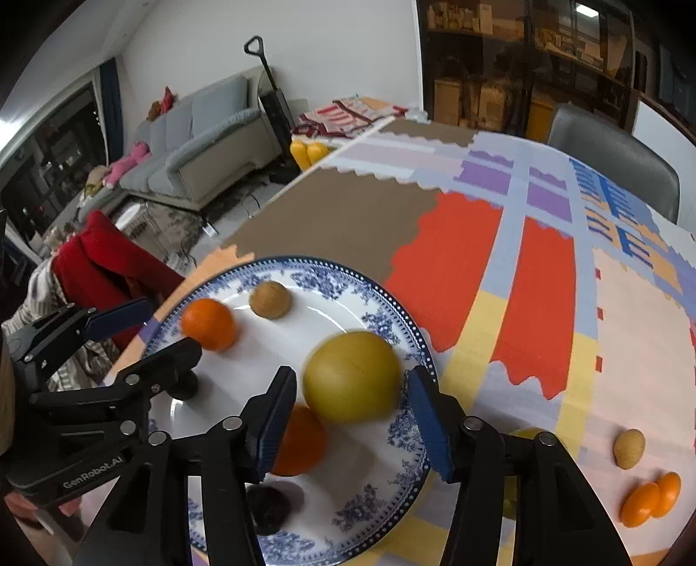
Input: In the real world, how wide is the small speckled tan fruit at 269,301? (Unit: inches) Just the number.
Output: 1.1
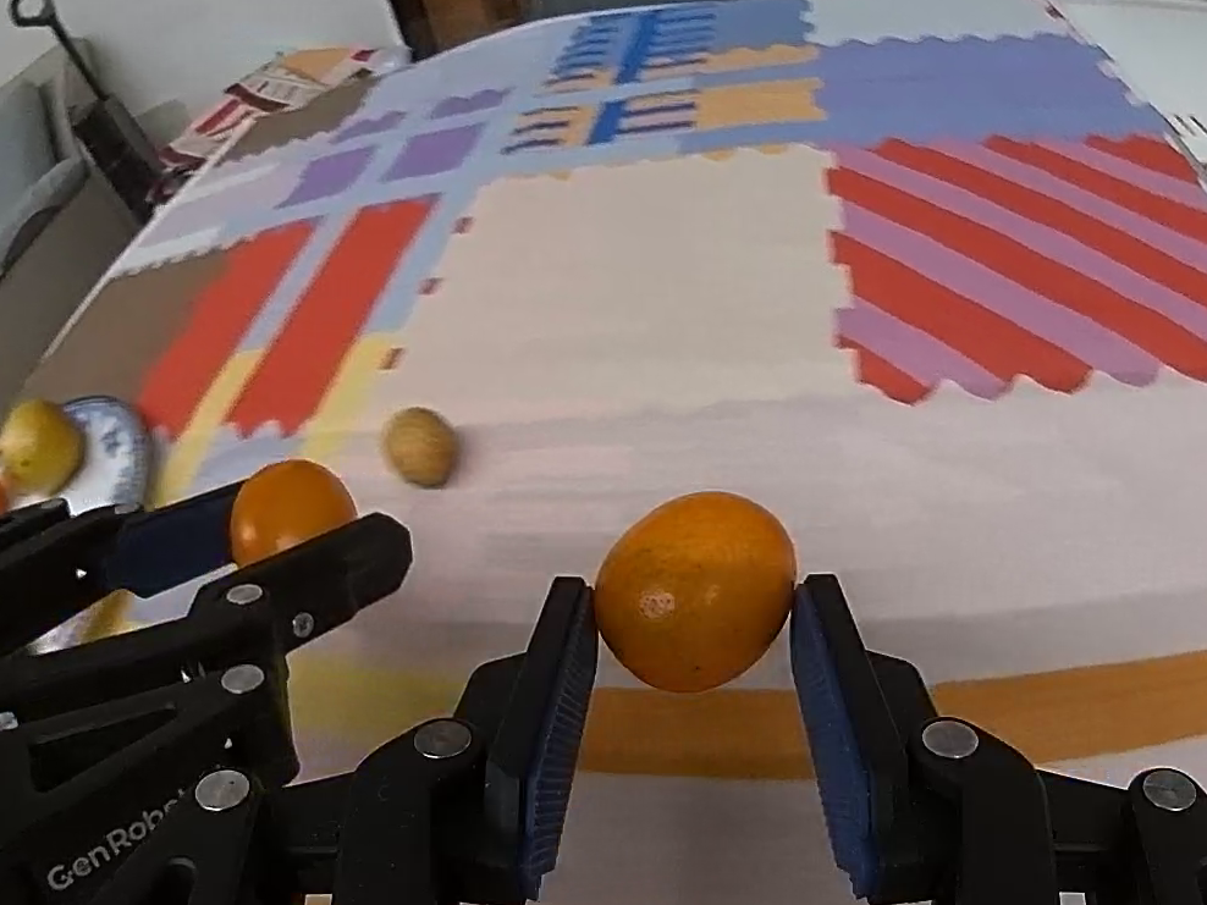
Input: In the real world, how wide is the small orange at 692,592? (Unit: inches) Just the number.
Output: 1.3
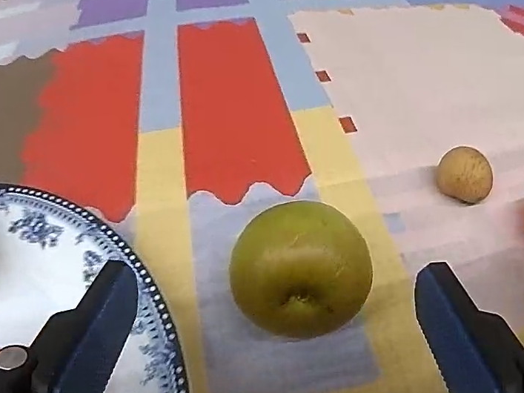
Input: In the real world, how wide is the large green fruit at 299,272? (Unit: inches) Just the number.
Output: 1.8
